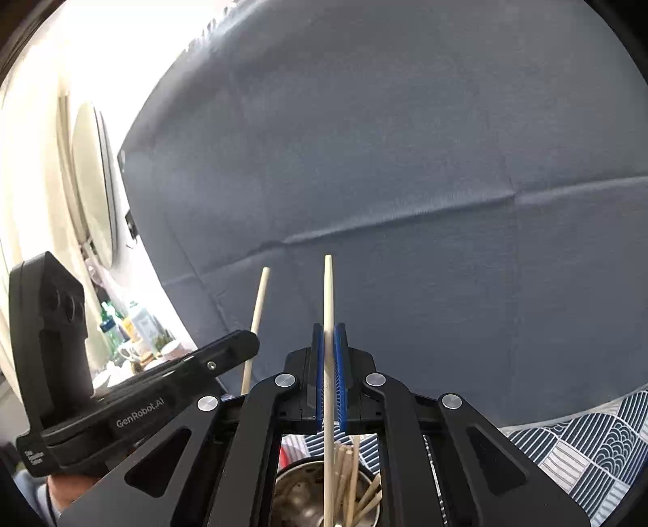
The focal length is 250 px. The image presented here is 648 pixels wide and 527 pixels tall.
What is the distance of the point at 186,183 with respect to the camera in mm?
278

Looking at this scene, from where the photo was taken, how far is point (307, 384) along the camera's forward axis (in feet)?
0.261

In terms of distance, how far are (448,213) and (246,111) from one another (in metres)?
0.206

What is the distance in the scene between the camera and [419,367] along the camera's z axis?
0.780ft

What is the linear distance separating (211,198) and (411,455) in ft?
0.979

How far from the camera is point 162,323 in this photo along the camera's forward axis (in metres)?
0.562

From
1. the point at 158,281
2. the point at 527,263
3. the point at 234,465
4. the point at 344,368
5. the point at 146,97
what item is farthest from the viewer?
the point at 158,281

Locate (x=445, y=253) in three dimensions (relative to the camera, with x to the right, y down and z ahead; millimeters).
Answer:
(95, -13, 178)

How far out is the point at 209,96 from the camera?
20.9 cm

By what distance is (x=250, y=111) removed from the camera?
19.8 cm

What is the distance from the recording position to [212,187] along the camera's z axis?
0.259 meters

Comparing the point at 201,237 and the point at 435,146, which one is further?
the point at 201,237

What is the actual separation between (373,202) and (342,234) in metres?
0.040

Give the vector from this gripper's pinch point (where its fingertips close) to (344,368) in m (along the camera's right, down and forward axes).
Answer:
(0.007, 0.000, -0.042)

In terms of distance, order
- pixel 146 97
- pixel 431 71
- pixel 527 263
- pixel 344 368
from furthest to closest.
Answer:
pixel 146 97 > pixel 527 263 > pixel 431 71 > pixel 344 368

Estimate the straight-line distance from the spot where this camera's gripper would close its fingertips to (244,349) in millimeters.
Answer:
58

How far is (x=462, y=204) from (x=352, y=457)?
20.9 cm

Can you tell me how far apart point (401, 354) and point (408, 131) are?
20.7 centimetres

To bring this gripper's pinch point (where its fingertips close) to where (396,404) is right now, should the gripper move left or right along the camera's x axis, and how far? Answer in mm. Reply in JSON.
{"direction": "right", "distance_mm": 21}

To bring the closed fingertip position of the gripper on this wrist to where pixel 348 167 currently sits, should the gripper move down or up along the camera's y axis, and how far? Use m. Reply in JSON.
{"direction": "up", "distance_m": 0.117}

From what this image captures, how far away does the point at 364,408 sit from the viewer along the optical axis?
6.9 cm

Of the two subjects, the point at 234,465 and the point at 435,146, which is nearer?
the point at 234,465

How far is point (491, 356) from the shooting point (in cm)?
19.4

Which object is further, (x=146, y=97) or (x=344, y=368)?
(x=146, y=97)

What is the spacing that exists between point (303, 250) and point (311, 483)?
228 millimetres

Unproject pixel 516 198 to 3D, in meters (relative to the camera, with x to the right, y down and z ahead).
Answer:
(0.139, -0.051, 0.133)

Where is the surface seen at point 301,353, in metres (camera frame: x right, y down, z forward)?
(-0.009, 0.034, 0.098)
